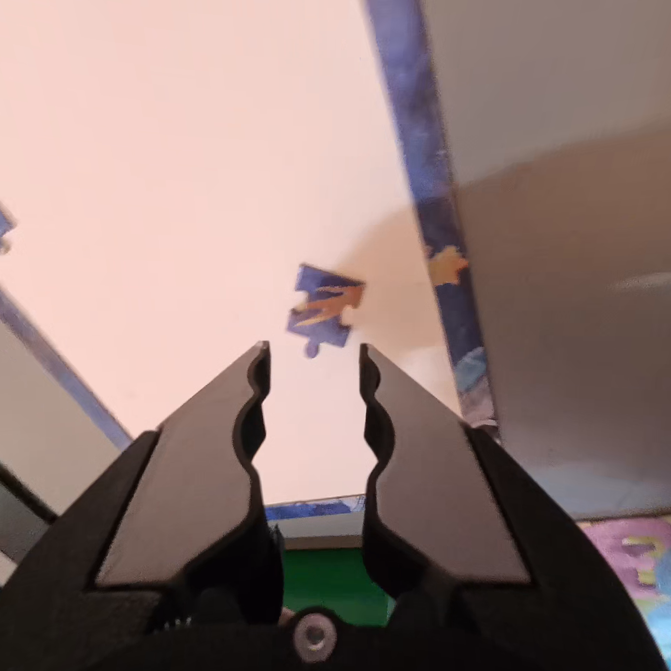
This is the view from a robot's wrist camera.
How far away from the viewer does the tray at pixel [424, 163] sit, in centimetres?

13.8 centimetres

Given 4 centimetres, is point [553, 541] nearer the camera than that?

No

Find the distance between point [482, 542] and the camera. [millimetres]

65 millimetres

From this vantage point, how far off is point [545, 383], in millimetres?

172 millimetres

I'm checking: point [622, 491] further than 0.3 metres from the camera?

No

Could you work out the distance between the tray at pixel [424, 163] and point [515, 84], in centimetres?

3.1 centimetres

